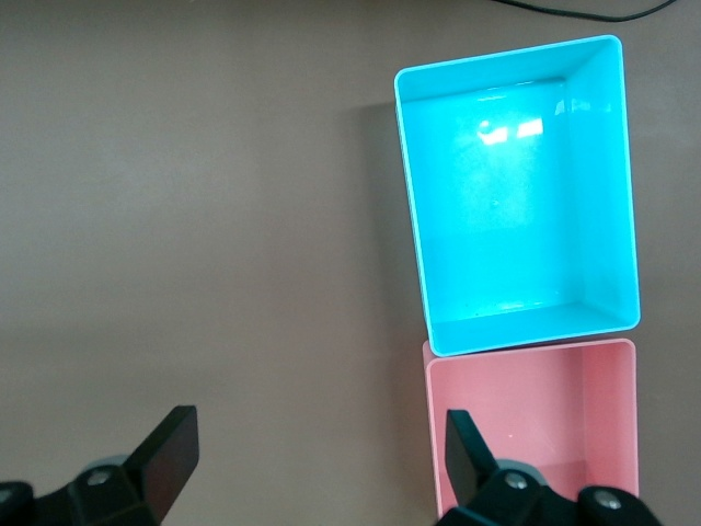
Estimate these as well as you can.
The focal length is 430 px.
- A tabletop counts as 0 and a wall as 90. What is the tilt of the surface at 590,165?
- 87 degrees
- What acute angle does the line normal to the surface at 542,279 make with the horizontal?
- 89 degrees
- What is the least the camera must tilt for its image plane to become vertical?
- 83 degrees
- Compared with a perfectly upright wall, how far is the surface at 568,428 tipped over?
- 90 degrees
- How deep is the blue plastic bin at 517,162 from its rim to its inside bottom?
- 9.6 cm
